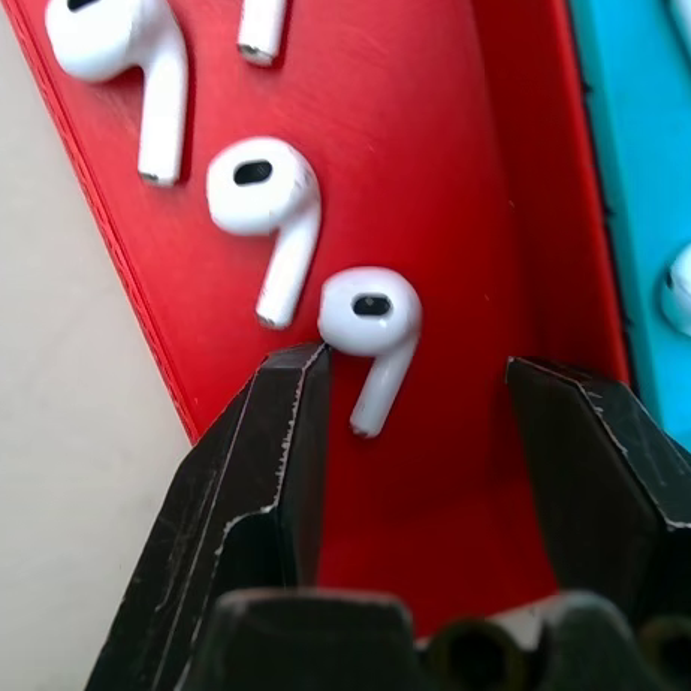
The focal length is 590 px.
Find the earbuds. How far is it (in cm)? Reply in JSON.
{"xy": [371, 325], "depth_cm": 9.4}
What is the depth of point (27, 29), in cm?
8.8
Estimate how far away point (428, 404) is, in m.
0.11
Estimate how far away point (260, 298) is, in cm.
10.0
